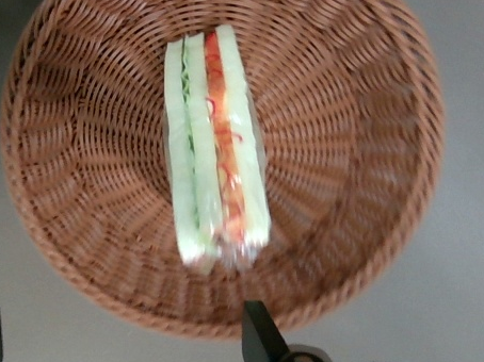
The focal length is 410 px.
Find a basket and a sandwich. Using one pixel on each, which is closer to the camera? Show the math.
Basket: pixel (74, 97), depth ≈ 30.9 cm
Sandwich: pixel (213, 145), depth ≈ 23.0 cm
Depths: 23.0 < 30.9
Closer: sandwich
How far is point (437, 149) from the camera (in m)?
0.264
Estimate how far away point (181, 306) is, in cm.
32.8
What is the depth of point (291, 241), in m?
0.336
